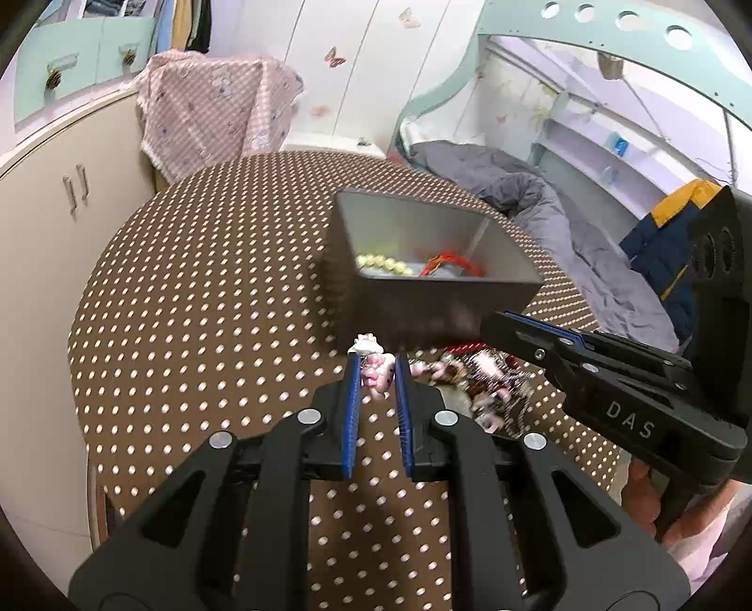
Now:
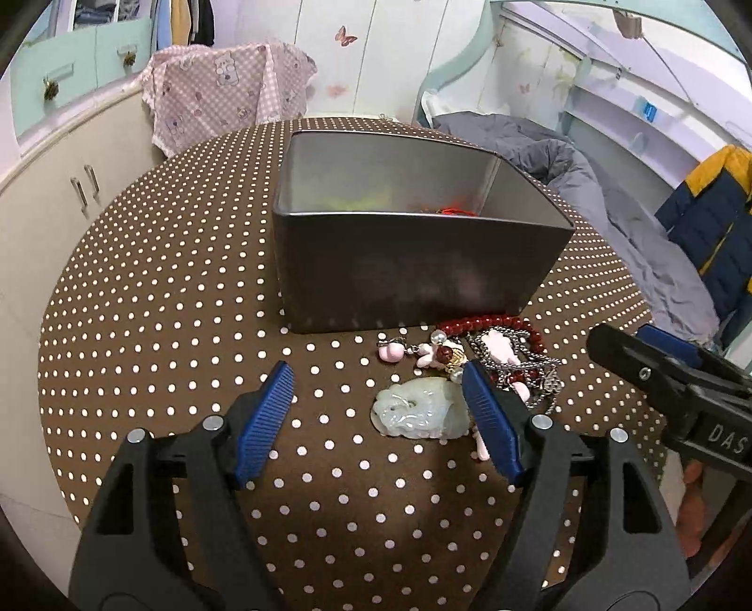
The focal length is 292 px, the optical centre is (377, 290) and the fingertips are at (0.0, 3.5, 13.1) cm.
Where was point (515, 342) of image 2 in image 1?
[498, 361]
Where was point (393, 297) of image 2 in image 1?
[413, 328]
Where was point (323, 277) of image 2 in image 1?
[375, 315]
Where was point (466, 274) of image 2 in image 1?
[460, 313]
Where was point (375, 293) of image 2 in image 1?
[406, 326]
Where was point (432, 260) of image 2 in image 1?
[438, 303]
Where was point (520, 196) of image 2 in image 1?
[504, 249]
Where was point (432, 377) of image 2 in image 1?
[442, 386]
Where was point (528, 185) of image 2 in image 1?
[510, 242]
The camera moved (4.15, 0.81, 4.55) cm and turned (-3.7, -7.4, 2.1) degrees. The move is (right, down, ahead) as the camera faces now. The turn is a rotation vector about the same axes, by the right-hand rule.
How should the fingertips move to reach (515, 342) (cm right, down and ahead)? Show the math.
Same point in image 1: (498, 361)
Lens distortion: small
Without the rotation = (498, 361) rotated by (3.7, 7.4, -2.1) degrees = (545, 340)
Parallax in x = 545 - 515 = 30 px
Pixels from centre = 545 - 377 = 168 px
Depth = (focal length * move right - pixels from centre * move ahead) / parallax = (292 * 4.15 - 168 * 4.55) / 30 = (1211.8 - 764.4) / 30 = 447.4 / 30 = 14.9 cm
Right of the camera ~ 7.8 cm
Down from the camera ~ 2.9 cm
From the fingertips = (right, down, depth) - fingertips = (7.8, 2.9, 14.9) - (0.0, 3.5, 13.1) = (7.8, -0.6, 1.8) cm
Would closing now pinch that exact spot? no
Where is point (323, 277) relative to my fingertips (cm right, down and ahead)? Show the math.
Same point in image 1: (375, 315)
Lens distortion: small
Without the rotation = (375, 315) rotated by (3.7, 7.4, -2.1) degrees = (413, 296)
Parallax in x = 413 - 323 = 90 px
Pixels from centre = 413 - 377 = 36 px
Depth = (focal length * move right - pixels from centre * move ahead) / parallax = (292 * 4.15 - 36 * 4.55) / 90 = (1211.8 - 163.8) / 90 = 1048 / 90 = 11.6 cm
Right of the camera = (x - centre x) * depth / focal length = (323 - 377) * 11.6 / 292 = -2.1 cm
Down from the camera = (y - centre y) * depth / focal length = (277 - 290) * 11.6 / 292 = -0.5 cm
From the fingertips = (right, down, depth) - fingertips = (-2.1, -0.5, 11.6) - (0.0, 3.5, 13.1) = (-2.1, -4.0, -1.5) cm
Would closing now pinch that exact spot? no
